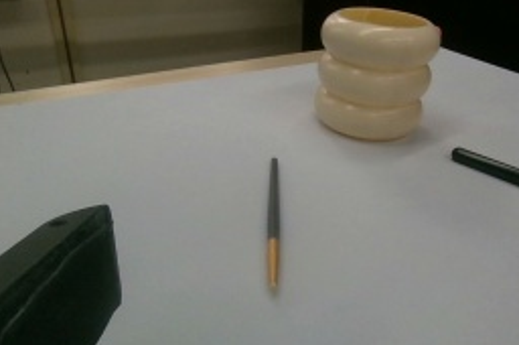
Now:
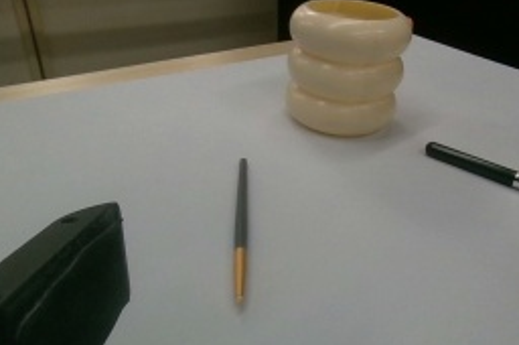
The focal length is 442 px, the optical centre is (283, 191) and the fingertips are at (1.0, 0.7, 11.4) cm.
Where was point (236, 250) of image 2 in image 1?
[269, 242]
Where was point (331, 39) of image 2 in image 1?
[362, 45]
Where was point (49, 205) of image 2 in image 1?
[77, 200]
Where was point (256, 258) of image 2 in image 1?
[287, 253]
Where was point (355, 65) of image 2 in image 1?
[385, 71]
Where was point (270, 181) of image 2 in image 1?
[300, 180]
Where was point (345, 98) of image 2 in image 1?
[374, 103]
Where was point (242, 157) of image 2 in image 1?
[273, 156]
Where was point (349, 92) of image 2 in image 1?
[378, 97]
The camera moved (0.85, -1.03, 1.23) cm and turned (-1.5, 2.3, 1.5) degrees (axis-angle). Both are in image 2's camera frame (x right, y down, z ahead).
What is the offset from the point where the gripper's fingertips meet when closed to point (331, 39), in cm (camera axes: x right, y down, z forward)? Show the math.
Match in image 1: (362, 45)
Lens distortion: small
With the camera's turn undone = (362, 45) rotated by (1.5, -2.3, -1.5) degrees = (340, 31)
Shift in x = 340 - 331 = 9 px, too small to triangulate
Estimated depth: about 34.2 cm
Right of the camera = (x - centre x) * depth / focal length = (331 - 283) * 34.2 / 442 = 3.7 cm
Down from the camera = (y - centre y) * depth / focal length = (39 - 191) * 34.2 / 442 = -11.8 cm
Offset = (right, down, depth) - fingertips = (3.7, -11.8, 34.2) - (1.0, 0.7, 11.4) = (2.7, -12.5, 22.8) cm
Would closing now pinch that exact spot? no
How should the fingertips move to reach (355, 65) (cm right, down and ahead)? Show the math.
Match in image 1: (385, 71)
Lens distortion: small
With the camera's turn undone = (385, 71) rotated by (1.5, -2.3, -1.5) degrees = (364, 57)
Shift in x = 364 - 355 = 9 px, too small to triangulate
Estimated depth: about 35.1 cm
Right of the camera = (x - centre x) * depth / focal length = (355 - 283) * 35.1 / 442 = 5.7 cm
Down from the camera = (y - centre y) * depth / focal length = (65 - 191) * 35.1 / 442 = -10.0 cm
Offset = (right, down, depth) - fingertips = (5.7, -10.0, 35.1) - (1.0, 0.7, 11.4) = (4.7, -10.7, 23.7) cm
Would closing now pinch that exact spot? no
